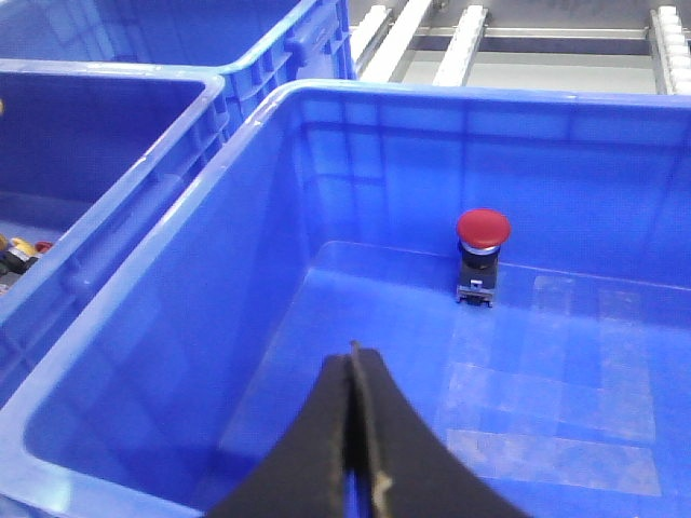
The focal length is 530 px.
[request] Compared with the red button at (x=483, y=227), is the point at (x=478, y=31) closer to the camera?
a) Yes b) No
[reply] b
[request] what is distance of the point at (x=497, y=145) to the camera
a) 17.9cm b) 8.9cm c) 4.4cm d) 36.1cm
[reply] d
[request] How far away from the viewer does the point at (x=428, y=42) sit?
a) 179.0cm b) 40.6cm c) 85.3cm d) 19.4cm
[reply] c
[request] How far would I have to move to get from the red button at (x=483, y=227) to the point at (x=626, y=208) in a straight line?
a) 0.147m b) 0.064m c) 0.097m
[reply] c
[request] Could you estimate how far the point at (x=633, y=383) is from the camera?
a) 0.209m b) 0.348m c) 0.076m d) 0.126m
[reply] b
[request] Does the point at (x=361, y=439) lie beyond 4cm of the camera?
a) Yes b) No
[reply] a
